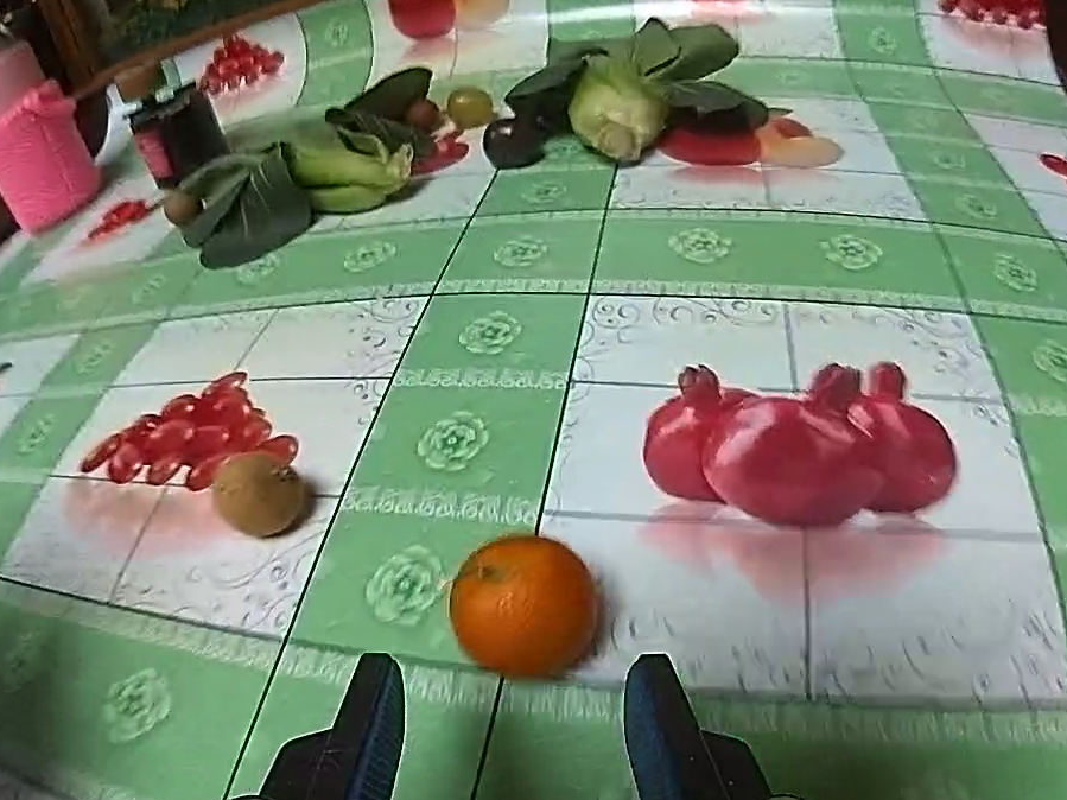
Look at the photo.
Prompt: Is the small brown round fruit more than 14 mm in width?
Response: yes

Prompt: Can I get the width of the orange?
Response: 33 mm

Prompt: Between the orange and the small brown round fruit, which is nearer the lens?
Response: the orange

